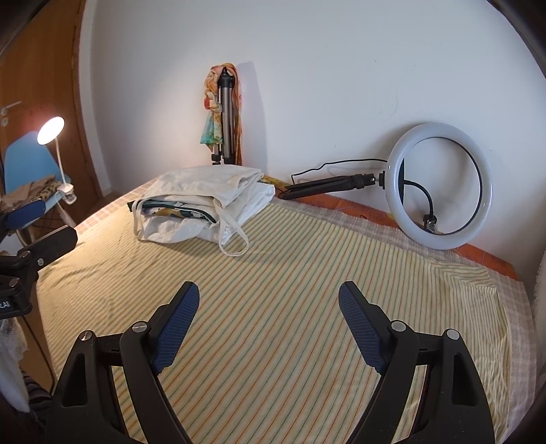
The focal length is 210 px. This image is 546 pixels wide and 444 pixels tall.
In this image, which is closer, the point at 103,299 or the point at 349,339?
the point at 349,339

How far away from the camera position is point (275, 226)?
15.36 inches

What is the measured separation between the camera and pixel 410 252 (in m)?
0.313

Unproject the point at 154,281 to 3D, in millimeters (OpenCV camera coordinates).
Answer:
(-176, 85, 279)

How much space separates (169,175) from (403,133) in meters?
0.540

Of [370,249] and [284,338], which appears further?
[370,249]

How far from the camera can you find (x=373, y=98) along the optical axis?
33.2 centimetres

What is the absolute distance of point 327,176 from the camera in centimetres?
48.5

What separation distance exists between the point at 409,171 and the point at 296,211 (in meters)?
0.267

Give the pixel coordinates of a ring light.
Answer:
[440,186]

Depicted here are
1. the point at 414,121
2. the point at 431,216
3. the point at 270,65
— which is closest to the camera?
the point at 414,121

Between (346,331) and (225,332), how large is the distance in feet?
0.470

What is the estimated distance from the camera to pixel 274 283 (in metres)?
0.283

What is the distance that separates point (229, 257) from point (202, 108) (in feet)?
1.642

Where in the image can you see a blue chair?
[30, 164]

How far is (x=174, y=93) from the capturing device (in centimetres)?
57.4

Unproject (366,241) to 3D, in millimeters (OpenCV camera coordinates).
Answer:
(173, 28, 347)

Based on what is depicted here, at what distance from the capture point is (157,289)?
0.879ft

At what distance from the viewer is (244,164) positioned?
0.591 metres
